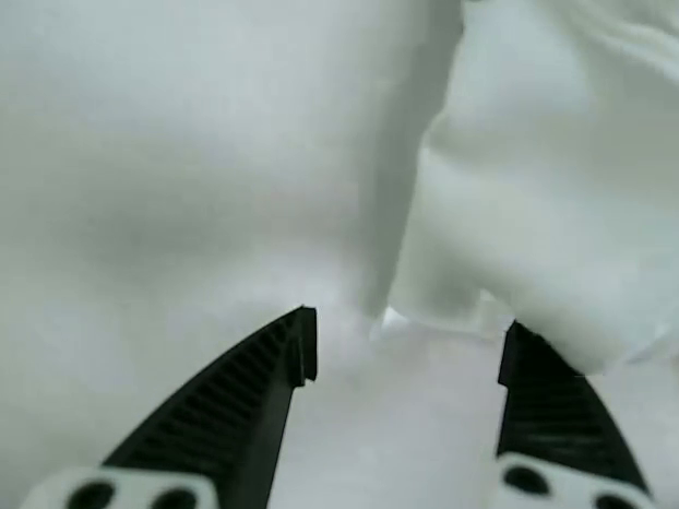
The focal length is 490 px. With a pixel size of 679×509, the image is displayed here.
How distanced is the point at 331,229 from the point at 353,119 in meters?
0.031

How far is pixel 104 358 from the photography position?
167 millimetres

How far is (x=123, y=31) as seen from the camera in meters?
0.118

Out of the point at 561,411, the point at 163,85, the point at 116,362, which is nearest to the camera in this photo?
the point at 561,411

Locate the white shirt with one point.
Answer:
(526, 210)

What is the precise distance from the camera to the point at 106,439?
7.29 inches

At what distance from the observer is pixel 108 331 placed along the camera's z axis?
161 mm

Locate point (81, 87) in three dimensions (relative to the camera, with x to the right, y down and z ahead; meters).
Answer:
(-0.065, -0.042, 0.125)

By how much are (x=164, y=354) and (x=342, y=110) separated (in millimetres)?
100

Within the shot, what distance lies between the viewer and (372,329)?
161 millimetres

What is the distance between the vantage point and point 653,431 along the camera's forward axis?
0.181 metres

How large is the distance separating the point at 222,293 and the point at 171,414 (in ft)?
0.208

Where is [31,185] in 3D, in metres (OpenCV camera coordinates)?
(-0.085, -0.019, 0.137)

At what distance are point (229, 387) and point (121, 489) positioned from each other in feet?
0.101

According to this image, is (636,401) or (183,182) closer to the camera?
(183,182)

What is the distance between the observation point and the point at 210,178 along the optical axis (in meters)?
0.135

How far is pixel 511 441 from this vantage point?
3.26 inches

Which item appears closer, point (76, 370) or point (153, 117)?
point (153, 117)
